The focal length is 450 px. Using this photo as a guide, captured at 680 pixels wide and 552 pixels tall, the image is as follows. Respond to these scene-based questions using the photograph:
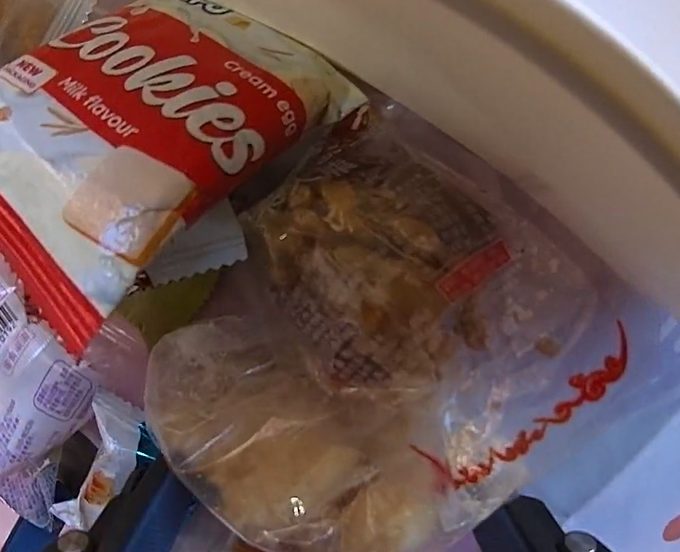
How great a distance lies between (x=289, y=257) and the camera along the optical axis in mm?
87

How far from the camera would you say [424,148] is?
0.091m

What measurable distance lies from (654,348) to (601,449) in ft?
0.106

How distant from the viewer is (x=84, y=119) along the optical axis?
0.063 meters

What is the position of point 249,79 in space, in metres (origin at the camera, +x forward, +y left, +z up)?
(0.074, 0.016, 0.036)

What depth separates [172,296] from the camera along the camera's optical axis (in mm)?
101

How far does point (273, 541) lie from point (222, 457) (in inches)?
0.83

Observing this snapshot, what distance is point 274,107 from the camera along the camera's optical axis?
74 millimetres

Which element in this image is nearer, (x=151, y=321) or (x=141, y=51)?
(x=141, y=51)

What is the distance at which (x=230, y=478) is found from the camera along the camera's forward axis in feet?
0.279

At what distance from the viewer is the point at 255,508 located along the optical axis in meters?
0.083

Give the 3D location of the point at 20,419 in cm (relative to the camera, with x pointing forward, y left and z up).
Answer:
(10.4, 9.7, -4.0)

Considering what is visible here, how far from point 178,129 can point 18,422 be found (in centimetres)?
10.5

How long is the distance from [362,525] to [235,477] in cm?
2.9

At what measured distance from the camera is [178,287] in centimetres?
10.1

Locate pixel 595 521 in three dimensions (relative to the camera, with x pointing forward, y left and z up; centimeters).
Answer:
(10.6, -8.1, -7.3)

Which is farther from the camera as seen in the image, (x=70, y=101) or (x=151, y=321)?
(x=151, y=321)

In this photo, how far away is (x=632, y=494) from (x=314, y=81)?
141 millimetres

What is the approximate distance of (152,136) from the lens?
6.4 centimetres

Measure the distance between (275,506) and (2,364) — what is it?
96 millimetres

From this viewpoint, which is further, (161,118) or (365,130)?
(365,130)
